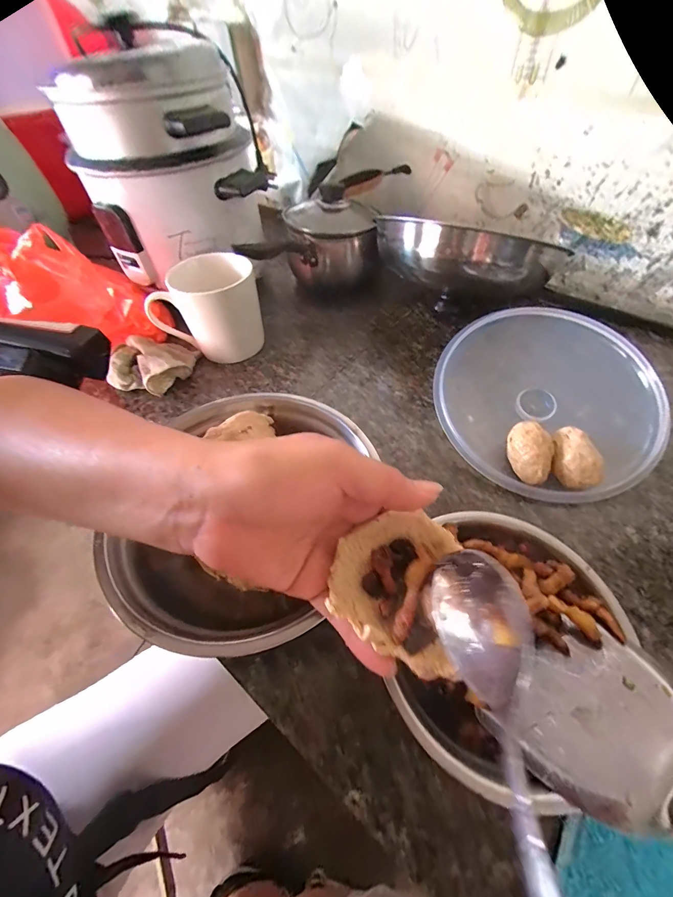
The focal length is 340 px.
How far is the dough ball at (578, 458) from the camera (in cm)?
30.5
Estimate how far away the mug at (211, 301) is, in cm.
42.4
